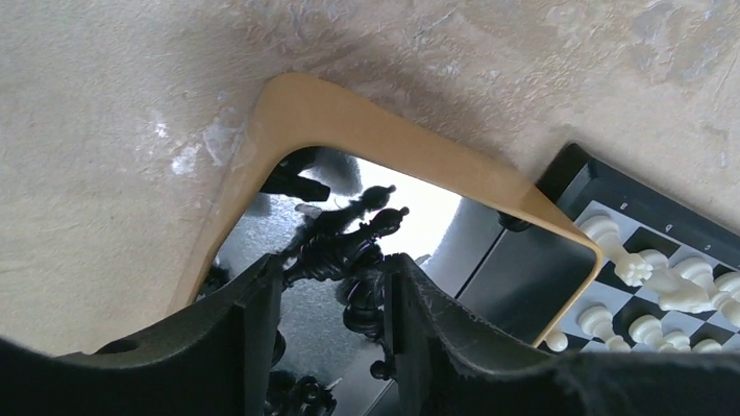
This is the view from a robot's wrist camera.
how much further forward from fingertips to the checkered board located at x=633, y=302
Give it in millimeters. About 23 mm.
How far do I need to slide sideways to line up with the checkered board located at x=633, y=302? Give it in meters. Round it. 0.14 m to the right.
